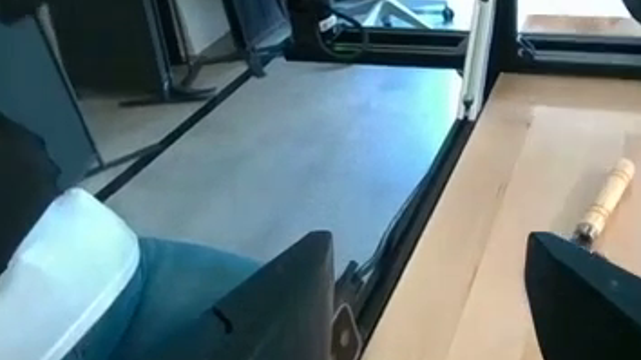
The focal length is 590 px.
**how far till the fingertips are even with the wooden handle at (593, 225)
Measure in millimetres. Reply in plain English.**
In the gripper's forward direction, the gap from the tips to the wooden handle at (593, 225) measures 289 mm.

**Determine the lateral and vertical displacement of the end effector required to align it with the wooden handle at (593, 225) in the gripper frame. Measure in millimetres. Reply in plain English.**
Aligning the claw with the wooden handle at (593, 225) in the tool frame takes 143 mm to the right and 146 mm down.

